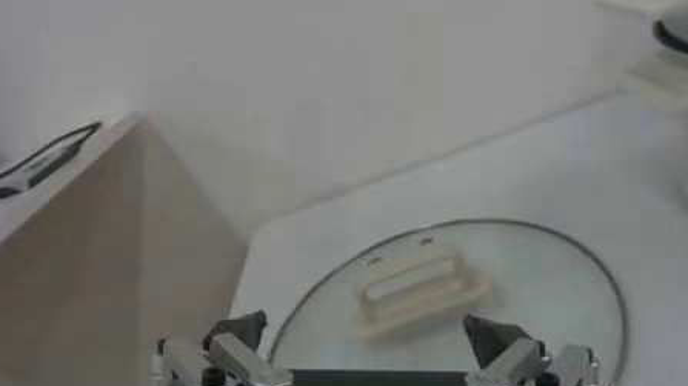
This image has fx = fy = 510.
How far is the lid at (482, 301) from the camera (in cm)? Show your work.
Physical size ≈ 27.3 cm
Endpoints: (316, 285), (626, 315)
Size in the image = √((626 − 316)² + (315 − 285)²) = 311 px
Depth = focal length × physical size ÷ size in the image = 510 × 27.3 ÷ 311 = 44.8 cm
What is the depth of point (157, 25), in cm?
59.8
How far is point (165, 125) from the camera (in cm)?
65.2
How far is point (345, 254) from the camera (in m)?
0.548
